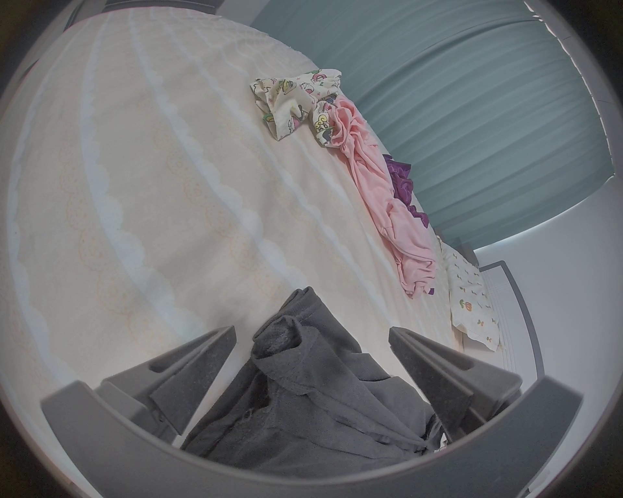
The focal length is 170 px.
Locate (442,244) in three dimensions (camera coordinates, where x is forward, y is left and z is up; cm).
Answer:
(97.7, -90.1, 3.4)

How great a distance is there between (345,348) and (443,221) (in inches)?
64.73

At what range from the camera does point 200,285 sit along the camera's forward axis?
0.294 feet

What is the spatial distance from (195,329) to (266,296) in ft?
0.17

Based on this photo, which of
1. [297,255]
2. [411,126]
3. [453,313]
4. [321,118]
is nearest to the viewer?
[297,255]

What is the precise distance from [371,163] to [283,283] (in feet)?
0.96

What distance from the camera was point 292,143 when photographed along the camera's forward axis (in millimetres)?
209

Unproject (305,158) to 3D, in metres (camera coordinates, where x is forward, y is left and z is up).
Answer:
(0.214, 0.008, 0.124)

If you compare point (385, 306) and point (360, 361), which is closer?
point (360, 361)

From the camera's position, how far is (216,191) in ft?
0.38

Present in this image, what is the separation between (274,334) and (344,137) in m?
0.30

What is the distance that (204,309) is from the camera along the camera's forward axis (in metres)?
0.09

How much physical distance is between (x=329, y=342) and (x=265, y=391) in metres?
0.07

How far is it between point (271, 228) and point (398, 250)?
255mm

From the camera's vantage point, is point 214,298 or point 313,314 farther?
point 313,314

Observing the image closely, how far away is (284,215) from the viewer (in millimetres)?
154

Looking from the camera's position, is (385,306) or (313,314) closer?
(313,314)

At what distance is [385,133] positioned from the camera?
1106 millimetres

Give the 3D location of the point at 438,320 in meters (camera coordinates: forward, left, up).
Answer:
(0.424, -0.397, -0.223)

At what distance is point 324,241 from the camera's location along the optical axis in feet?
0.59

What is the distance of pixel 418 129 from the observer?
0.97 m

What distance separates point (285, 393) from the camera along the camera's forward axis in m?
0.09

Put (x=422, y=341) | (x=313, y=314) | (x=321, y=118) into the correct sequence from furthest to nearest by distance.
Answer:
(x=321, y=118)
(x=313, y=314)
(x=422, y=341)
